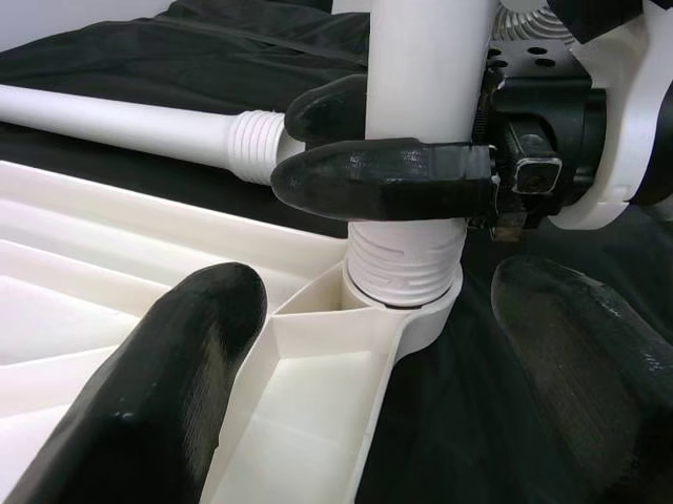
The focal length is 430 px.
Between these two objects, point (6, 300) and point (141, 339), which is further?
point (6, 300)

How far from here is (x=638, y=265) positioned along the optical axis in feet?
0.802

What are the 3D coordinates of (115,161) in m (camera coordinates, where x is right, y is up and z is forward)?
(-0.174, 0.069, 0.327)

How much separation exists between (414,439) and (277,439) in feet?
0.175

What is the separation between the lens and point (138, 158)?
33.0 centimetres

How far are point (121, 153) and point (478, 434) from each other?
320 mm

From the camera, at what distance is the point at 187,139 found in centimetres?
28.9

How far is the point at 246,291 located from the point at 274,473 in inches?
3.62

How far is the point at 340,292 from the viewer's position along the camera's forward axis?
20.3 centimetres

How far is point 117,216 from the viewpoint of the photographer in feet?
0.777

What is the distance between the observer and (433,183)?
115 mm

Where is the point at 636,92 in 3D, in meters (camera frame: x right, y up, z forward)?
(0.078, 0.041, 0.112)

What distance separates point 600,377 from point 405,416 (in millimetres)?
121

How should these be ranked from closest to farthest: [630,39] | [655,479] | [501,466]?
[655,479]
[630,39]
[501,466]

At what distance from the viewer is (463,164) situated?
11.8 cm

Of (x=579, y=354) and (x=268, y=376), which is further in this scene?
(x=268, y=376)

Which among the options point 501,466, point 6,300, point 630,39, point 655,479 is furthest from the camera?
point 6,300

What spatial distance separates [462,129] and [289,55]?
41.0 centimetres

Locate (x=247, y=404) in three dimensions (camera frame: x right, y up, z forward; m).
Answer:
(-0.036, -0.060, 0.164)

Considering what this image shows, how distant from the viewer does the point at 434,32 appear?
4.47 inches

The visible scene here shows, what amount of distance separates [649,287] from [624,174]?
151 millimetres

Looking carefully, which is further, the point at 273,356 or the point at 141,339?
the point at 273,356

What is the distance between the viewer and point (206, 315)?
7.3 cm
